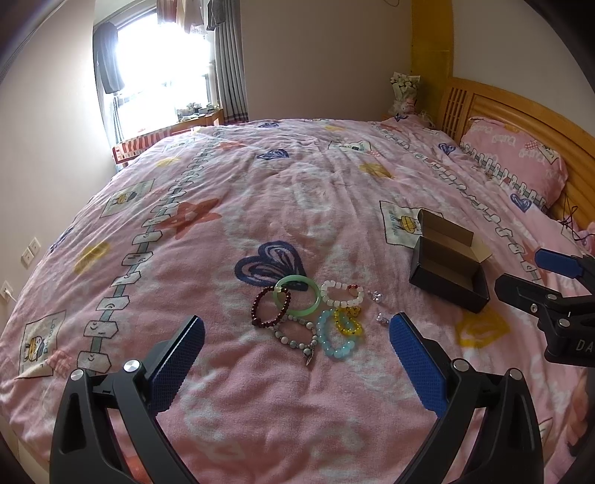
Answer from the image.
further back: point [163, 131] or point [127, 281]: point [163, 131]
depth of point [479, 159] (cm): 83.4
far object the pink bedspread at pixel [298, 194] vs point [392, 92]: point [392, 92]
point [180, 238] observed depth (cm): 44.3
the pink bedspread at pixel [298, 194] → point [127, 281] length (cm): 44.6
